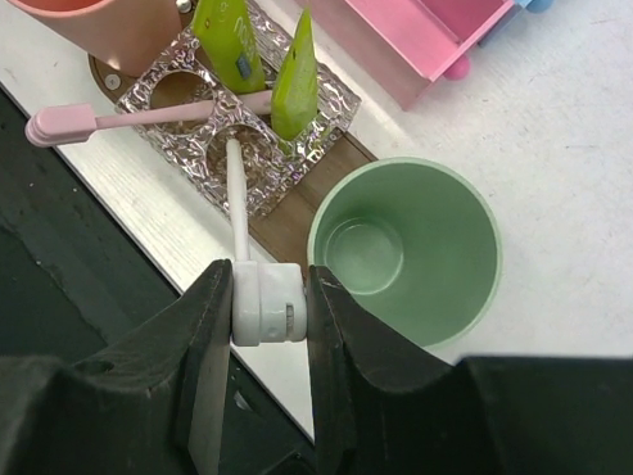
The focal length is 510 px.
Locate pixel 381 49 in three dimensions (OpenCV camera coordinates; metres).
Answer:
(0.043, -0.125, 0.332)

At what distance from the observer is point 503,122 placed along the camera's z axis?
15.34 inches

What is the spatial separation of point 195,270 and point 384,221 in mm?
145

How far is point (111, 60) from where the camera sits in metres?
0.30

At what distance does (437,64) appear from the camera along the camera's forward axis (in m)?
0.38

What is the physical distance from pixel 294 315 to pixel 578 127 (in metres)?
0.34

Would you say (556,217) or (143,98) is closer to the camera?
(143,98)

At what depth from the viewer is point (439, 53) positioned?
1.258 ft

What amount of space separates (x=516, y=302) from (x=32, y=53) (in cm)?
41.9

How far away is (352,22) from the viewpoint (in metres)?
0.33

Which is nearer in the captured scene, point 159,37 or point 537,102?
point 159,37

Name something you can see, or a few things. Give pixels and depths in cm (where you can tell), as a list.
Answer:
- clear holder (159,86)
- white toothbrush (239,194): 21.0 cm

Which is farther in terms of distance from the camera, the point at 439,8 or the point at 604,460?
the point at 439,8

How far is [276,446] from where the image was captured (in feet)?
1.25

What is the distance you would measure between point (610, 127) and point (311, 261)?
0.970ft

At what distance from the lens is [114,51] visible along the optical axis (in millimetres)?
286

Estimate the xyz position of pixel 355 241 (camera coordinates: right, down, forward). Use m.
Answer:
(0.026, 0.003, 0.358)

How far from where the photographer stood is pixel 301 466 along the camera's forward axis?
0.38m
